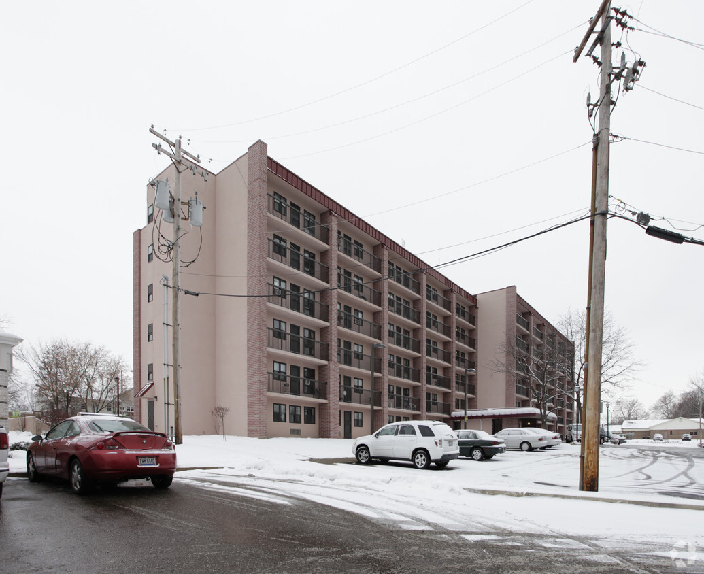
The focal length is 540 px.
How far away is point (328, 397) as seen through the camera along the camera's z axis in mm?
34688

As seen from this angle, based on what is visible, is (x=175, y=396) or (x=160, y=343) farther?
(x=160, y=343)

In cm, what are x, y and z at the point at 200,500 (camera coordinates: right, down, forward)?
(-249, 351, 893)

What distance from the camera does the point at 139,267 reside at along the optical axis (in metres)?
35.0

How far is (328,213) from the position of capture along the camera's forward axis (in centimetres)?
3744

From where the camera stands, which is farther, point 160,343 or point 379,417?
point 379,417

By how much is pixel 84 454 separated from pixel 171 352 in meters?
21.6

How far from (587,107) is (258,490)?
38.5ft

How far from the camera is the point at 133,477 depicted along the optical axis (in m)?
9.24

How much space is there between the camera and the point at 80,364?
2073 inches

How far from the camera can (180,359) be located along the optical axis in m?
29.8

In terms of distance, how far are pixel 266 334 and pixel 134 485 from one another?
19.7 metres

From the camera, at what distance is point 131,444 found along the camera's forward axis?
930 centimetres

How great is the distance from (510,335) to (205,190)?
37520 mm

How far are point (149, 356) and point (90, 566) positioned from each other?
28819 millimetres

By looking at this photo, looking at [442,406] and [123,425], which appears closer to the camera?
[123,425]

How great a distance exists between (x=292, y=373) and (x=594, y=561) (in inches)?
1120

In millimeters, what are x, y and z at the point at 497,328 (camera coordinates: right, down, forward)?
(16268, 4599, 60688)

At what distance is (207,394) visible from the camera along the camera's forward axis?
3095cm

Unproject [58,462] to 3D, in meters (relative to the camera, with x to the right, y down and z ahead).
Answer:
(-5.30, 3.17, 9.81)

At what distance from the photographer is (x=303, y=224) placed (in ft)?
116

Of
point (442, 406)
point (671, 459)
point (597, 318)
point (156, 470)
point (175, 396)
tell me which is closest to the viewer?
point (156, 470)

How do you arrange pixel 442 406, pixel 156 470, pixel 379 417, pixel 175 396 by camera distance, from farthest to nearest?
pixel 442 406
pixel 379 417
pixel 175 396
pixel 156 470
